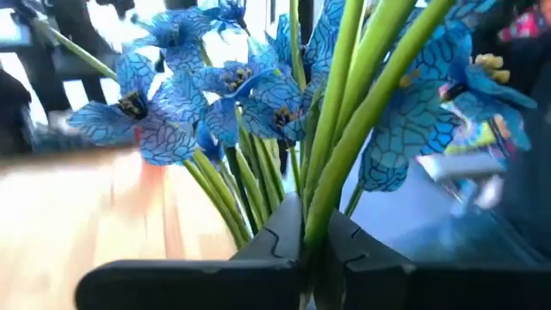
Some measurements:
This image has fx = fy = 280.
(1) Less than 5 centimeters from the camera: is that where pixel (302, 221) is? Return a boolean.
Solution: false
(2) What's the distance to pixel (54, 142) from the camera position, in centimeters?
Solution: about 58.9 centimeters
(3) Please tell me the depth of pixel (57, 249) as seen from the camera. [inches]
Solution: about 15.6 inches
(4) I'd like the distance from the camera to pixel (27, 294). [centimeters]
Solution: about 34.2 centimeters
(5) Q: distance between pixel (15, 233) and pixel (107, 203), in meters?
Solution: about 0.123 meters
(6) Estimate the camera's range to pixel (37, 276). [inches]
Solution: about 14.2 inches
